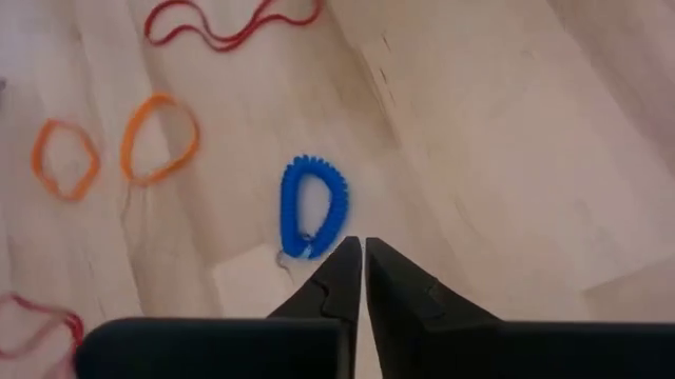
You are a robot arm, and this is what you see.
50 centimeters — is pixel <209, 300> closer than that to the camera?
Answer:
yep
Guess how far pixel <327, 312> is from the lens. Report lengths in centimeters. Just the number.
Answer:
6.0
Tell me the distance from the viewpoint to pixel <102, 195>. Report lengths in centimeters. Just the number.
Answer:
23.2
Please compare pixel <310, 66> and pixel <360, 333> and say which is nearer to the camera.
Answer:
pixel <360, 333>
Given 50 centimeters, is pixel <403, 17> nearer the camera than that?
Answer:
yep
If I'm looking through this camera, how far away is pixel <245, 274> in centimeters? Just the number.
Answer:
20.0
